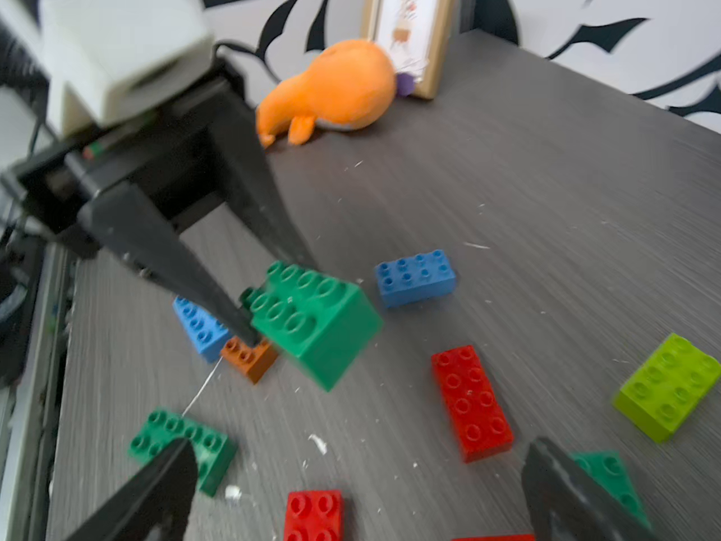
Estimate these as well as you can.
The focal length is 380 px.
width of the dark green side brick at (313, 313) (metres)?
0.031 m
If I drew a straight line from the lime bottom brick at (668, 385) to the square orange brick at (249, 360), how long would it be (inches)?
11.2 in
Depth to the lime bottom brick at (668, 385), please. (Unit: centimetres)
23.6 cm
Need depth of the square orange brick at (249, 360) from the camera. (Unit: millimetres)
288 mm
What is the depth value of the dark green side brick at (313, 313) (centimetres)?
14.1 cm
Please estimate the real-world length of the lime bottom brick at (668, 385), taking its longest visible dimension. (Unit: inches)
2.6 in
